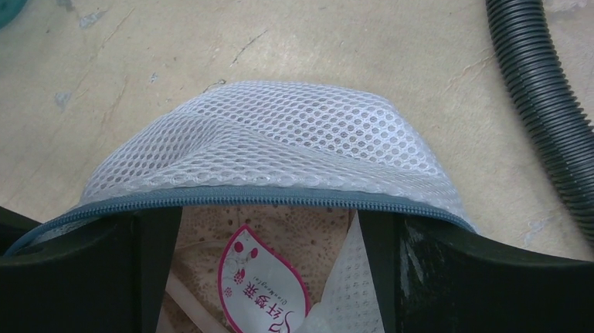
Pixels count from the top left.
How far apart sideways are the gripper tips and the pink-rimmed label near <263, 291>, and in what direction? Measure in millimeters. A rough figure will do. Reply in plain English.

4 millimetres to the left, roughly.

How far apart sideways are the gripper tips and the black hose near <554, 118>, and in what direction? Measure in millimeters. A rough figure will do. Reply in plain English.

140 millimetres to the right, roughly.

How far apart sideways are the gripper tips and the laundry bag near <274, 156>, and in what direction? Measure in millimeters. A rough figure will do. Reply in plain English.

2 millimetres to the right, roughly.

How far is the black hose near <554, 118> in front of your fingers, counting only the direction they point? Measure in millimeters. A rough figure will do. Reply in plain English.

Approx. 34 millimetres.

What's the z-distance of the pink-rimmed label near <263, 291> from the camera? Measure in millimeters. A rough figure will do. Reply in plain English.

The depth is 207 millimetres.

